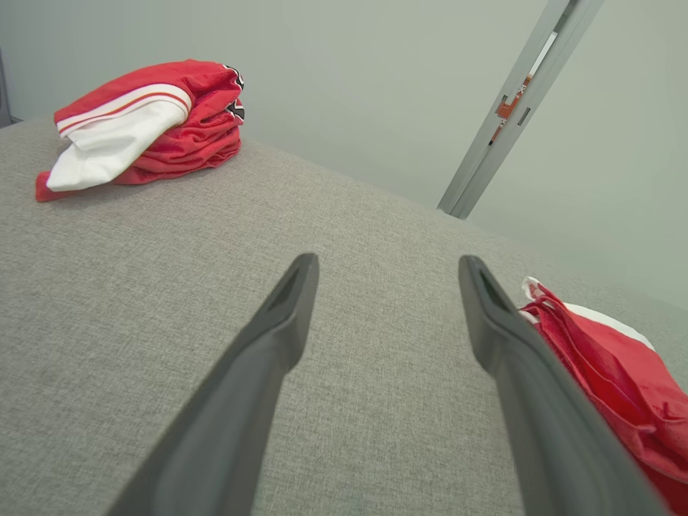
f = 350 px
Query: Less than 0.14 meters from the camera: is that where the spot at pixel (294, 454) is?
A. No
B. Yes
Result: A
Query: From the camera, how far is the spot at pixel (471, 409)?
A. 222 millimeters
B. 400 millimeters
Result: A
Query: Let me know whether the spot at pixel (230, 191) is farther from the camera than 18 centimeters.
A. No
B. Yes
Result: B
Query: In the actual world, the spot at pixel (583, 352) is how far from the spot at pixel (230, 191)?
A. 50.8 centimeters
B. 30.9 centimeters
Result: B
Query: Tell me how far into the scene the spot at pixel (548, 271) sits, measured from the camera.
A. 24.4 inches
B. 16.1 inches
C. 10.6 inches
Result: B
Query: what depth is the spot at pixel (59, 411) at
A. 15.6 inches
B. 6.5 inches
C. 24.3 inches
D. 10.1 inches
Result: B
